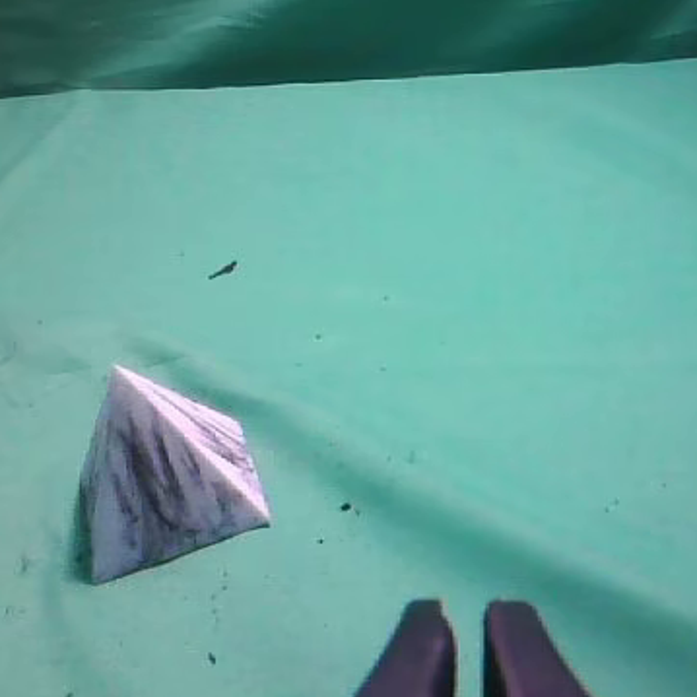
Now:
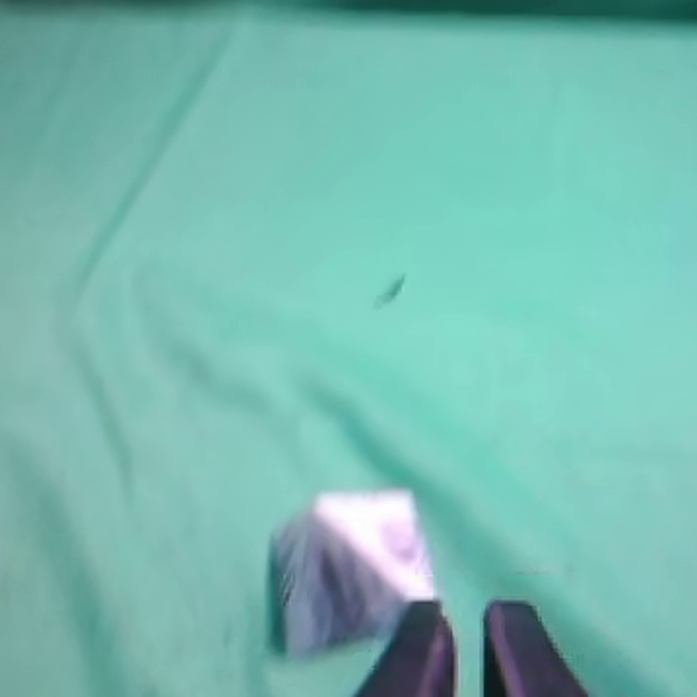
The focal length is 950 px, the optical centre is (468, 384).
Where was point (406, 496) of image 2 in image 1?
[240, 424]
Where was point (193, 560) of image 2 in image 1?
out of view
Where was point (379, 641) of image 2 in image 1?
[205, 551]
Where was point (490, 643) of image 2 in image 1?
on the gripper
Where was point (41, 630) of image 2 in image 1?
out of view
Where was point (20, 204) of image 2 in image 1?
out of view
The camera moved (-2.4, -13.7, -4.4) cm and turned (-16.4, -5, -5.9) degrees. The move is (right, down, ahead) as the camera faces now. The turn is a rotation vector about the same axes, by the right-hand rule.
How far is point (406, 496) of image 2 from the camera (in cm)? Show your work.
In image 1: (240, 424)
Lens distortion: small
With the camera's turn undone = (240, 424) rotated by (16.4, 5, 5.9) degrees = (332, 129)
Parallax in y = 129 − 496 = -367 px
Pixels from centre = 129 − 384 = -255 px
Depth = (focal length × move down − pixels from centre × move ahead) / parallax = (950 × (-13.7) − (-255) × (-4.4)) / (-367) = (-13015 − 1122) / (-367) = -14137 / (-367) = 38.5 cm
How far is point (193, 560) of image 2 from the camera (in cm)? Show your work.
In image 1: out of view, so can't triangulate
Depth by eye ≈ 37.5 cm
